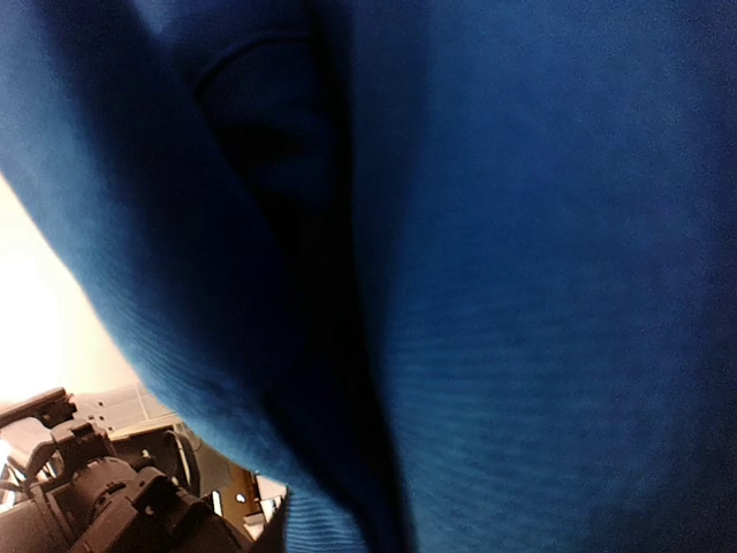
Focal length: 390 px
The spot at pixel (84, 407) is at a depth of 38.2 cm.
From the viewpoint of this photo, the spot at pixel (129, 144) is 5.3 cm away.
The 3D distance between the spot at pixel (84, 407) and the spot at pixel (129, 144) comes to 49.5 cm.
Seen from the camera, the spot at pixel (174, 499) lies further off than the spot at pixel (184, 346) by about 6.1 cm.
The 3D distance between the spot at pixel (174, 499) and the spot at pixel (184, 346) comes to 10.8 cm.
Between the spot at pixel (329, 499) and the spot at pixel (60, 500), the more distant from the lens is the spot at pixel (60, 500).
Between the spot at pixel (60, 500) and the spot at pixel (45, 400), the distance is 28.1 cm.
